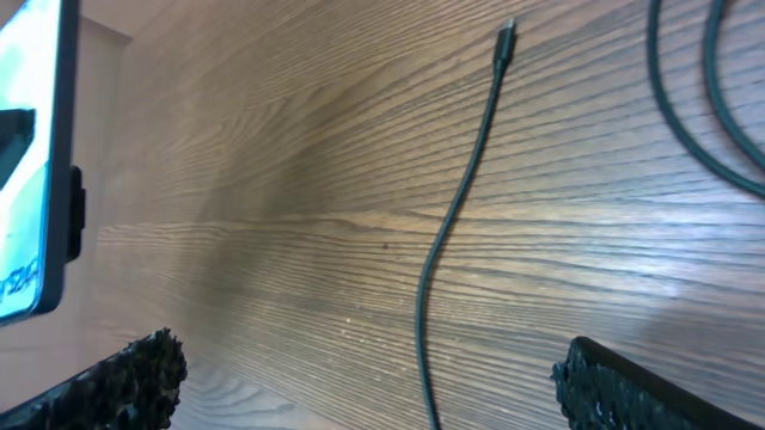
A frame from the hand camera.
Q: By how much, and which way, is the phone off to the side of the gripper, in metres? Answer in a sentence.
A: The horizontal offset in the image from the tool tip to the phone is 0.17 m to the left.
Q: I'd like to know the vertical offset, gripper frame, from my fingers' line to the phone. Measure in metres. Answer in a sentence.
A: In the wrist camera image, the vertical offset of the phone from the gripper's pointing line is 0.07 m up.
